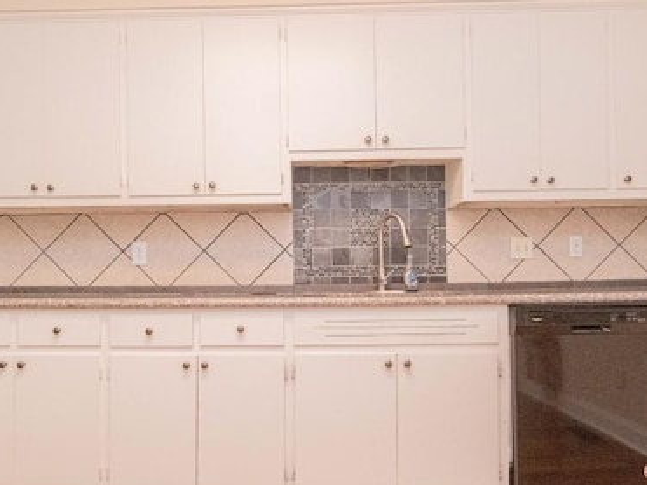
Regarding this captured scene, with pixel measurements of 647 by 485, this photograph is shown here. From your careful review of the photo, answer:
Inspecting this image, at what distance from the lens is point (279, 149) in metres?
3.02

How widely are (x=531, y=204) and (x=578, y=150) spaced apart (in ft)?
1.17

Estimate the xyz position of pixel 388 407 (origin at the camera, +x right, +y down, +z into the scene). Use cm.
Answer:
(26, 68, 264)

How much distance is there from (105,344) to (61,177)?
35.4 inches

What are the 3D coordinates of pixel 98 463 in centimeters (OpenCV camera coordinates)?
(-94, 93, 253)

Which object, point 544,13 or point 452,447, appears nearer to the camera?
point 452,447

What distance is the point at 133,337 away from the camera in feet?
8.45

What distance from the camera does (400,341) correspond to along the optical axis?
2668mm

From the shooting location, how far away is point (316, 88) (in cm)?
304

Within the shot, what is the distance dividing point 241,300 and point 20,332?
0.95 m

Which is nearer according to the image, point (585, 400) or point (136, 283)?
point (585, 400)

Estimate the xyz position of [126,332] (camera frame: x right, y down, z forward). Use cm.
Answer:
(-83, 38, 257)

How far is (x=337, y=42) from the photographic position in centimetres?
306

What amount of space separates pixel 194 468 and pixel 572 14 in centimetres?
270

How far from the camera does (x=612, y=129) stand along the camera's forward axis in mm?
3167

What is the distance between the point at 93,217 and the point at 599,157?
2.52m

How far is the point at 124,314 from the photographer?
102 inches

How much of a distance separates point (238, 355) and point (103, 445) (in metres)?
0.68

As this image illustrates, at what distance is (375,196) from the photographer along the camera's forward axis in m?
3.38

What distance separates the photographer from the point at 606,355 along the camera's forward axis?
8.85 ft
